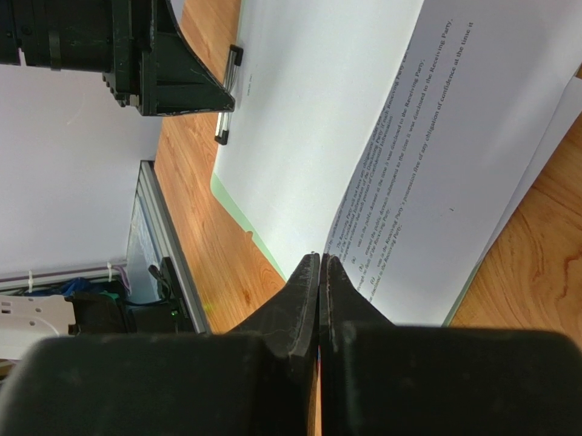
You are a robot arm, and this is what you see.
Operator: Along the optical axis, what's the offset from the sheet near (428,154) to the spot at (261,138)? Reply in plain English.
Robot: My estimate is 15.1 centimetres.
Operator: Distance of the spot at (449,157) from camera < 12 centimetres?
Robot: nope
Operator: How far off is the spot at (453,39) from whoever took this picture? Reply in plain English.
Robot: That's 18.3 centimetres.
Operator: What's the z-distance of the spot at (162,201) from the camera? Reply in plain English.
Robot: Roughly 66.1 centimetres.
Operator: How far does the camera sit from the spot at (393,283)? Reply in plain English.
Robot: Close to 22.6 centimetres.
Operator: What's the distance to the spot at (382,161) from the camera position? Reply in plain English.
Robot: Roughly 22.7 centimetres.
